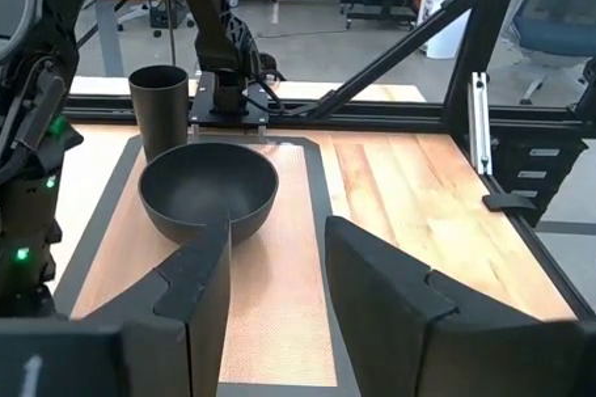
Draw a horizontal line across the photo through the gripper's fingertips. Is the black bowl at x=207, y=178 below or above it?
above
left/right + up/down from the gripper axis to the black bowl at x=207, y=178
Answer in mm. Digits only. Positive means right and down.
[-54, 139]
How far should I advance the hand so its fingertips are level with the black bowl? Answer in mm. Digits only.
389
